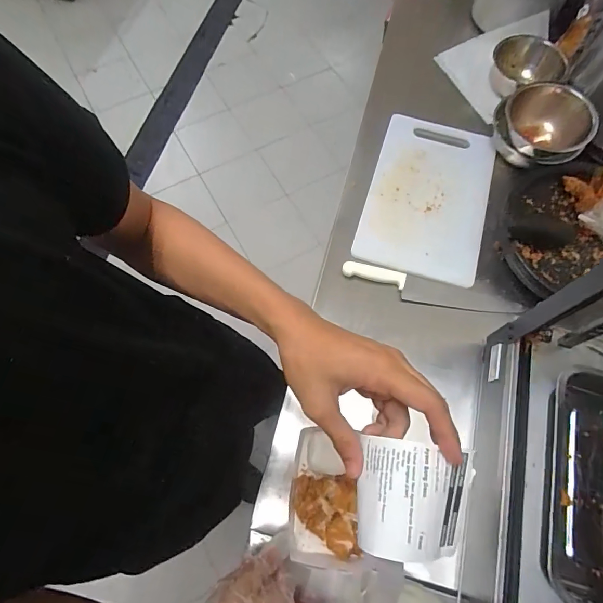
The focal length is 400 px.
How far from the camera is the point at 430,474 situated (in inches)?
11.32

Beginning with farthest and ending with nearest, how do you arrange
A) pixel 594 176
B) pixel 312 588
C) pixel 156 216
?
pixel 594 176 → pixel 312 588 → pixel 156 216

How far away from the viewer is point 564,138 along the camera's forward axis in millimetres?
845

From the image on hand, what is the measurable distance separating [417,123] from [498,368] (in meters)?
0.60

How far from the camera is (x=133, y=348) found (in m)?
0.49

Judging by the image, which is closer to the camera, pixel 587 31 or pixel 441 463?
pixel 441 463

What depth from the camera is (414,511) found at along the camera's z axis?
28.0 cm

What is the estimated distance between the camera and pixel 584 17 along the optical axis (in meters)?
0.95

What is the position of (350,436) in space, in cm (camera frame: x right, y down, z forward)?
(3.7, 10.4, 30.7)

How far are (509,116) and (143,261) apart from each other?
2.686 ft

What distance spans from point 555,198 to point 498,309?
0.957 feet

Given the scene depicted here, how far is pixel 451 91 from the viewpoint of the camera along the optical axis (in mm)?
1062

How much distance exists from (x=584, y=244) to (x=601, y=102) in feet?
1.19

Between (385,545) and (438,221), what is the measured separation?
69.4 centimetres

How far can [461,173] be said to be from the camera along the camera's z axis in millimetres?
875

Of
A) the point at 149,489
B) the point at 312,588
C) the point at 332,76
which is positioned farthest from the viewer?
the point at 332,76

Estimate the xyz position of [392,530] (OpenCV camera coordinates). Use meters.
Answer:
(0.063, 0.159, 0.278)

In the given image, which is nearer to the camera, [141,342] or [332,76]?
[141,342]

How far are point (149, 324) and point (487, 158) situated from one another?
794mm

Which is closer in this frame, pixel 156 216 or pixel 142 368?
pixel 156 216

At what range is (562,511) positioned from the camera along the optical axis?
0.52 m

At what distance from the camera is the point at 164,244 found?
15.29 inches

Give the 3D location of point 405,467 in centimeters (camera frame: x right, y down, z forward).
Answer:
(7.5, 11.9, 28.7)
